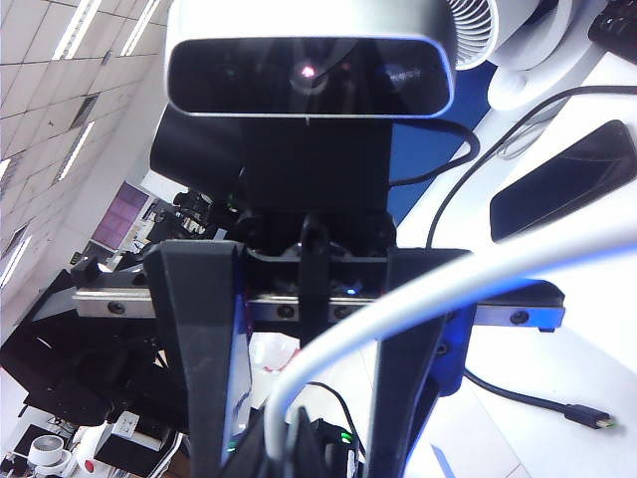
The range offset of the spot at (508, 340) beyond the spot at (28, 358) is 153 millimetres.
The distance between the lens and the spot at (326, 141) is 151 millimetres.
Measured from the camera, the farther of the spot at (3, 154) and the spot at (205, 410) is the spot at (3, 154).
